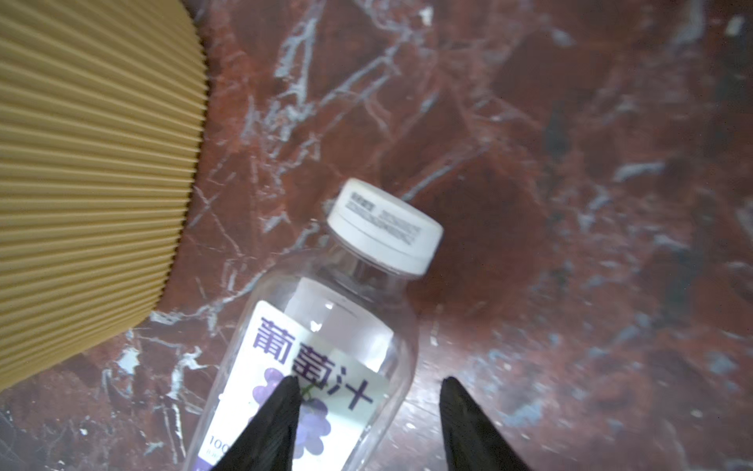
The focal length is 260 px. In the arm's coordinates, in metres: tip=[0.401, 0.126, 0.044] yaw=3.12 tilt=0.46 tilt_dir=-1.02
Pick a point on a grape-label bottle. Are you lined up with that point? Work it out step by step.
Grape-label bottle: at (328, 329)
Going straight down, the gripper lands at: (363, 388)
Error right in the picture ≈ -0.009 m
Error up in the picture ≈ 0.023 m
Picture right, in the arm's axes = (cos(yaw), sin(yaw)) = (cos(3.12), sin(3.12)) = (-1.000, 0.022)
Picture up, in the arm's axes = (-sin(yaw), cos(yaw)) = (-0.022, -1.000)
Move = error right · picture right + error up · picture up = -0.009 · (-1.000, 0.022) + 0.023 · (-0.022, -1.000) = (0.008, -0.023) m
New position = tip + move = (0.401, 0.126) + (0.008, -0.023) = (0.409, 0.103) m
Length of the move = √(0.008² + (-0.023)²) = 0.024 m
Lined up (within 0.02 m)? 0.024 ≥ 0.02, so no
